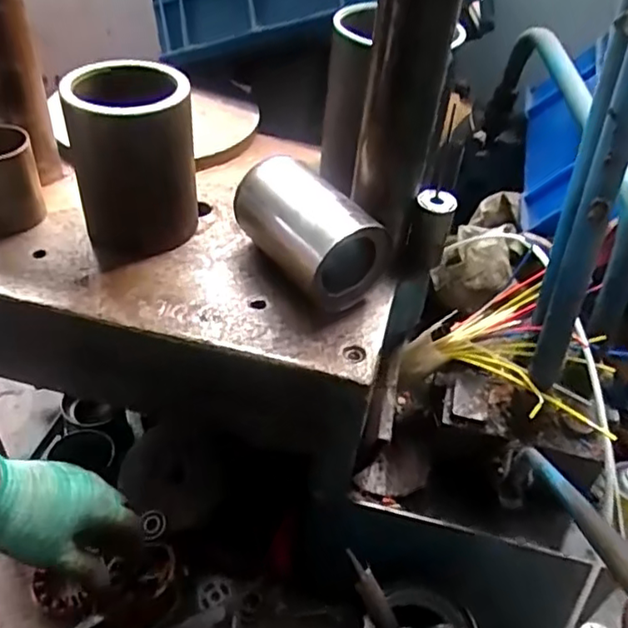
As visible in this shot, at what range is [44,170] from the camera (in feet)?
2.242

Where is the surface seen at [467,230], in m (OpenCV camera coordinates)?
(0.195, -0.106, 0.795)

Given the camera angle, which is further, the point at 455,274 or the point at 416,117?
the point at 455,274

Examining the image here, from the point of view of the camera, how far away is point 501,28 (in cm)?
92.2

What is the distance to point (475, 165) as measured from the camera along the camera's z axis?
928 mm

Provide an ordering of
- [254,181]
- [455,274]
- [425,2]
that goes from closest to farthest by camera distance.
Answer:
[425,2]
[254,181]
[455,274]

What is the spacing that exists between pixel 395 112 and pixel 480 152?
1.338 feet

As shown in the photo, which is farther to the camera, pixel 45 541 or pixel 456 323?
pixel 456 323

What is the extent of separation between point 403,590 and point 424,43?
0.546m

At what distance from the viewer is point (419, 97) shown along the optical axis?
0.534m

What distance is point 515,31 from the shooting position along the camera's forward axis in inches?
36.38

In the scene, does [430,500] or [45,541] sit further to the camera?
[430,500]

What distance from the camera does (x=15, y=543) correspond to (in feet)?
1.615

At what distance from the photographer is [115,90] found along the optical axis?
61.1cm

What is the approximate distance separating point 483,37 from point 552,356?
578mm

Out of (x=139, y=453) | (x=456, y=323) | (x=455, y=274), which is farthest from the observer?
(x=139, y=453)

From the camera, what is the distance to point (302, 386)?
0.564 meters

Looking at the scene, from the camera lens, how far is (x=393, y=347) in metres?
0.685

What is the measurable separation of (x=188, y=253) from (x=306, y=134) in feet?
1.855

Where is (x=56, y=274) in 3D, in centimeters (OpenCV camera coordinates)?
(-24.4, -3.7, 59.1)

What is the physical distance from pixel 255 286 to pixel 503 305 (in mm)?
258

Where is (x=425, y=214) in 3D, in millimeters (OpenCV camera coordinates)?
(108, -96, 605)

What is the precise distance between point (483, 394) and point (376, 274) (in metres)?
0.167
